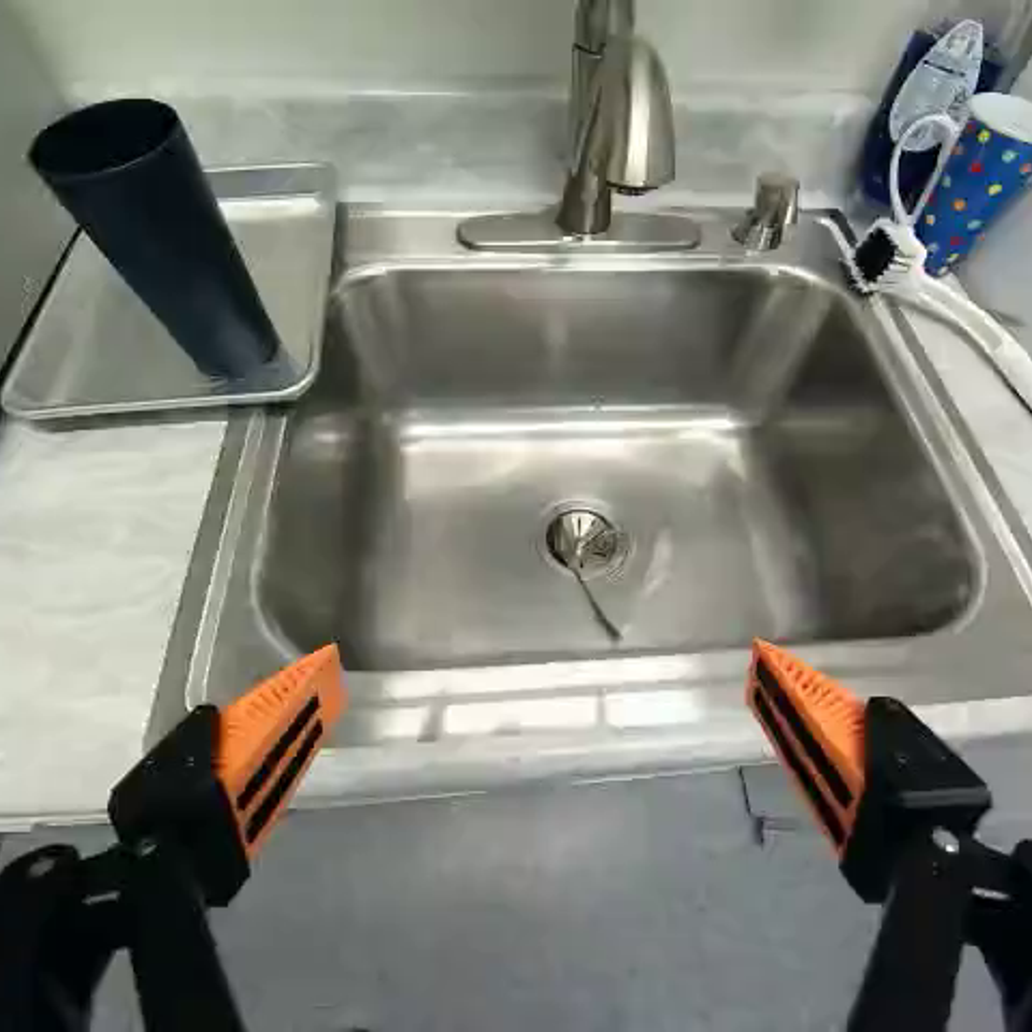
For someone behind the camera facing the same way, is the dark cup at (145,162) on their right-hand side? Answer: no
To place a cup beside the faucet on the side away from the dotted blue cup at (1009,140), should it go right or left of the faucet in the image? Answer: left
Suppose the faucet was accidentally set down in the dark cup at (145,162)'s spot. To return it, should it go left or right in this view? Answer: right
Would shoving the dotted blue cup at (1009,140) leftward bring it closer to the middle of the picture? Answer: yes
